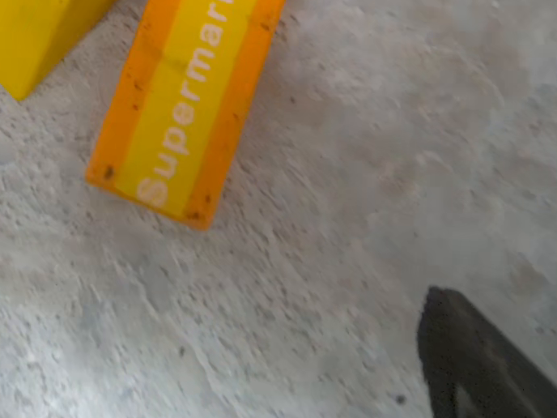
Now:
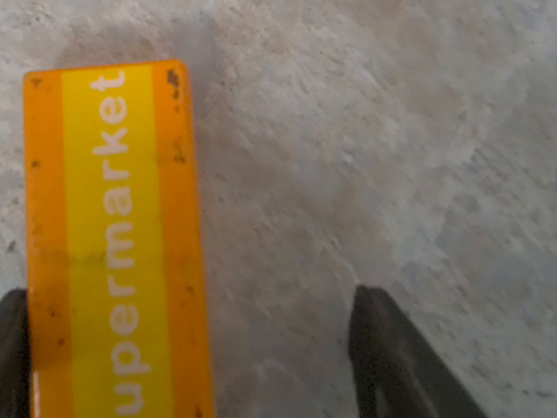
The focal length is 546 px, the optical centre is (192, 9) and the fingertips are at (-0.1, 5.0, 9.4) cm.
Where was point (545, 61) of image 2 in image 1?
out of view
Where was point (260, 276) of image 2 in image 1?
[421, 90]
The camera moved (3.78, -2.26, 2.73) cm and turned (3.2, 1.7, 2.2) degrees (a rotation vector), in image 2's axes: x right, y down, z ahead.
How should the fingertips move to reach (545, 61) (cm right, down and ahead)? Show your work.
Same point in image 1: out of view, so can't triangulate
Estimated depth ~ 10.2 cm
Right of the camera = (x - centre x) * depth / focal length = (545 - 192) * 10.2 / 546 = 6.6 cm
Down from the camera = (y - centre y) * depth / focal length = (61 - 9) * 10.2 / 546 = 1.0 cm
Offset = (right, down, depth) - fingertips = (6.6, 1.0, 10.2) - (-0.1, 5.0, 9.4) = (6.7, -4.0, 0.8) cm
Between the fingers? no
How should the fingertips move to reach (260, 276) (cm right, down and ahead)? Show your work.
Same point in image 1: (421, 90)
Lens distortion: small
With the camera's turn undone = (421, 90) rotated by (-3.2, -1.7, -2.2) degrees = (408, 112)
Disparity in y = 112 - 276 = -164 px
Pixels from centre = 112 - 9 = 103 px
Depth = (focal length * move down - pixels from centre * move ahead) / disparity = (546 * (-2.26) - 103 * 2.73) / (-164) = (-1233.96 - 281.19) / (-164) = -1515.15 / (-164) = 9.2 cm
Right of the camera ~ 1.2 cm
Down from the camera ~ 4.2 cm
Offset = (right, down, depth) - fingertips = (1.2, 4.2, 9.2) - (-0.1, 5.0, 9.4) = (1.3, -0.8, -0.2) cm
Between the fingers? yes
